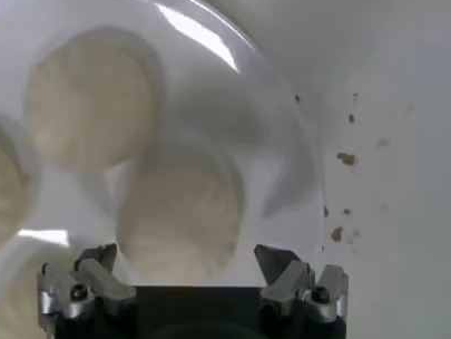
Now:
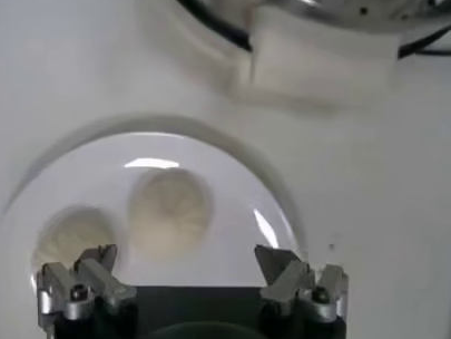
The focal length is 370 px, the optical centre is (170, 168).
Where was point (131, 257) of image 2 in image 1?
[53, 175]
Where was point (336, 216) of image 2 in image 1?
[353, 74]
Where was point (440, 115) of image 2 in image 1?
out of view
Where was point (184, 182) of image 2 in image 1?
[115, 48]
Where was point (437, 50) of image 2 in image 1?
out of view
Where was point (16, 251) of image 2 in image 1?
out of view
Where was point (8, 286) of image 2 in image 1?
out of view
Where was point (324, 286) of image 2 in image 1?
on the gripper
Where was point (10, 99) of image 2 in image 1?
out of view
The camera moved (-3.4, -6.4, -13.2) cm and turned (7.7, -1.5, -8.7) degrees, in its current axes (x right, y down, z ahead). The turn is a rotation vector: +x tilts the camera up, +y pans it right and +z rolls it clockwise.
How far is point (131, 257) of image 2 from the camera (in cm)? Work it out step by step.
Same point in image 1: (53, 175)
Lens distortion: small
Without the rotation = (53, 175) rotated by (-7.7, 1.5, 8.7) degrees = (59, 208)
Shift in x = 59 - 131 = -72 px
Pixels from centre = 59 - 170 = -111 px
Depth = (focal length * move right - pixels from centre * move ahead) / shift = (370 * (-3.4) - (-111) * (-13.2)) / (-72) = (-1258 - 1465.2) / (-72) = -2723.2 / (-72) = 37.8 cm
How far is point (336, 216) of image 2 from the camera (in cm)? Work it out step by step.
Same point in image 1: (353, 74)
Lens distortion: small
Without the rotation = (353, 74) rotated by (-7.7, 1.5, 8.7) degrees = (370, 153)
Shift in y = 153 - 216 = -63 px
Pixels from centre = 153 - 168 = -15 px
Depth = (focal length * move down - pixels from centre * move ahead) / shift = (370 * (-6.4) - (-15) * (-13.2)) / (-63) = (-2368 - 198) / (-63) = -2566 / (-63) = 40.7 cm
